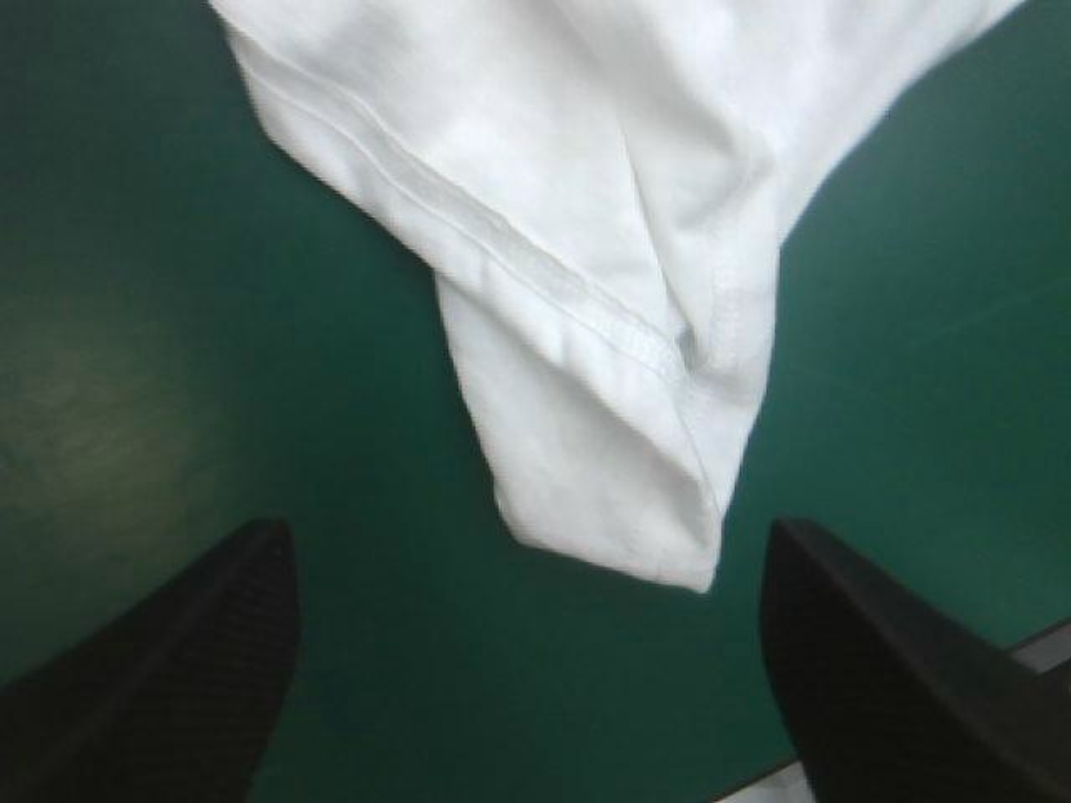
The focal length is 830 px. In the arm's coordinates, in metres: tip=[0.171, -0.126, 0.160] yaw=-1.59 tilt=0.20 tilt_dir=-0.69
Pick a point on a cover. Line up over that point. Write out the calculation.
Cover: at (553, 377)
Where the gripper would land: (495, 435)
Gap right in the picture ≈ 0.013 m
Gap up in the picture ≈ 0.013 m
Picture right, in the arm's axes = (cos(yaw), sin(yaw)) = (cos(-1.59), sin(-1.59)) = (-0.019, -1.000)
Picture up, in the arm's axes = (-sin(yaw), cos(yaw)) = (1.000, -0.019)
Move = gap right * picture right + gap up * picture up = 0.013 * (-0.019, -1.000) + 0.013 * (1.000, -0.019) = (0.013, -0.013) m
New position = tip + move = (0.171, -0.126) + (0.013, -0.013) = (0.184, -0.139) m
Length of the move = sqrt(0.013^2 + (-0.013)^2) = 0.018 m
Lined up to begin with (within 0.02 m)? 0.018 < 0.02, so yes
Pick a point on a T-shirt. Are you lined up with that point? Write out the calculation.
T-shirt: at (586, 251)
Where the gripper would land: (495, 435)
Gap right in the picture ≈ 0.021 m
Gap up in the picture ≈ 0.041 m
Picture right, in the arm's axes = (cos(yaw), sin(yaw)) = (cos(-1.59), sin(-1.59)) = (-0.019, -1.000)
Picture up, in the arm's axes = (-sin(yaw), cos(yaw)) = (1.000, -0.019)
Move = gap right * picture right + gap up * picture up = 0.021 * (-0.019, -1.000) + 0.041 * (1.000, -0.019) = (0.041, -0.022) m
New position = tip + move = (0.171, -0.126) + (0.041, -0.022) = (0.212, -0.148) m
Length of the move = sqrt(0.041^2 + (-0.022)^2) = 0.047 m
Lined up (within 0.02 m)? 0.047 >= 0.02, so no
